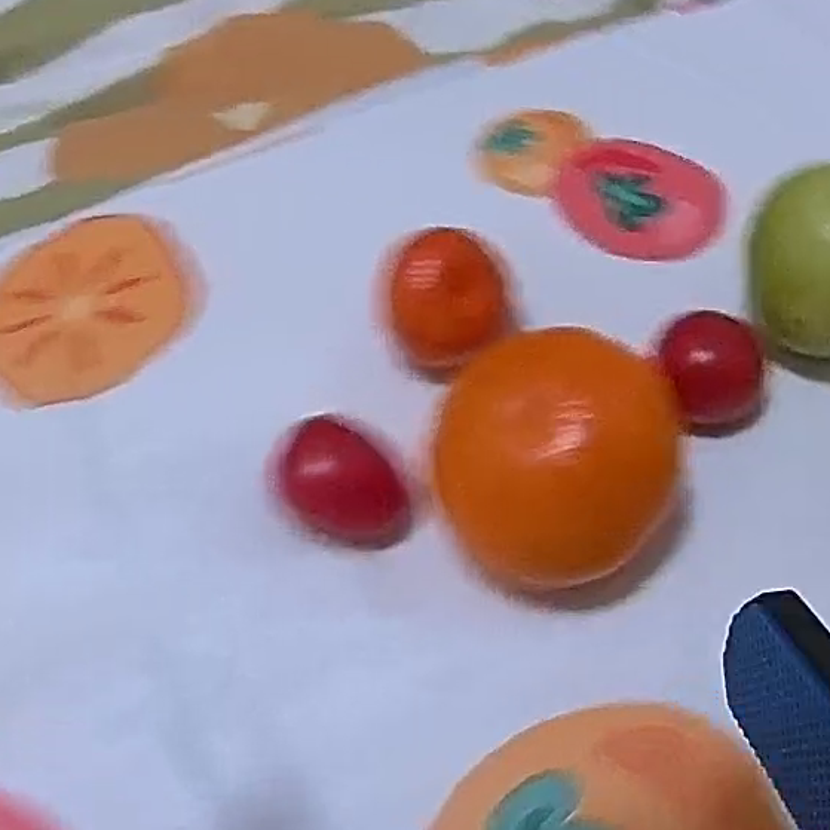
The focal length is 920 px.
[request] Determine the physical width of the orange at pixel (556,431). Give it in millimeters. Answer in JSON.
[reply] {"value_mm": 56}
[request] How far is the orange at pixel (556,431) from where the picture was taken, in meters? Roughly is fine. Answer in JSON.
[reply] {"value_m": 0.19}
